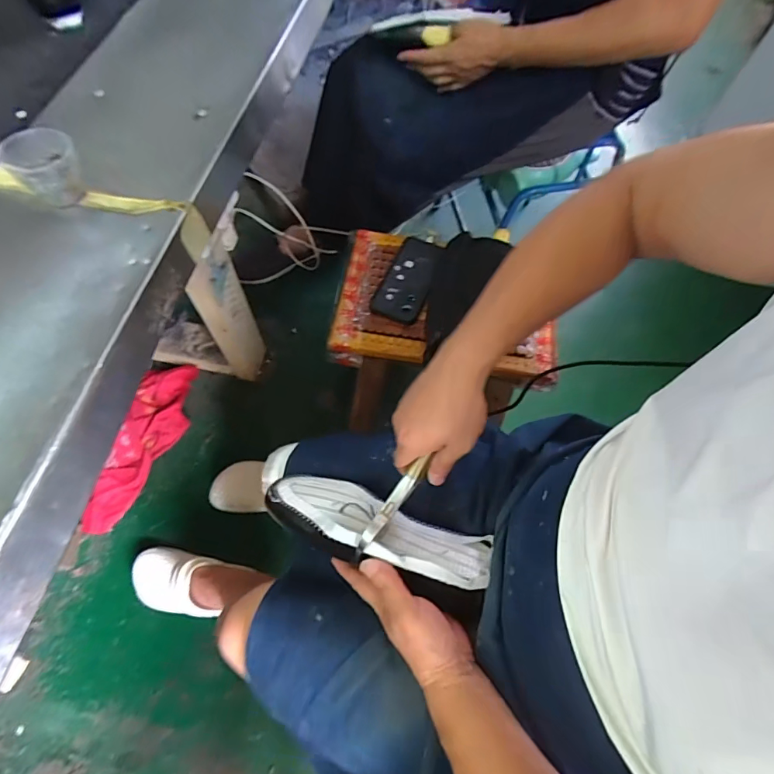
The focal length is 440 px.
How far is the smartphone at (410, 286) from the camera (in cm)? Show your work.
Edge pixels: (428, 241), (389, 320)
Actual size parallel to the image plane ≈ 14.7 cm
Size in pixels = √((428 - 389)² + (320 - 241)²) = 88 px
Depth = focal length · actual size / size in pixels = 440 · 14.7 / 88 = 73.5 cm
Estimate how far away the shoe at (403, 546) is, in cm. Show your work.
Edge pixels: (269, 486), (484, 601)
Actual size parallel to the image plane ≈ 24.8 cm
Size in pixels = √((484 - 269)² + (601 - 486)²) = 244 px
Depth = focal length · actual size / size in pixels = 440 · 24.8 / 244 = 44.7 cm
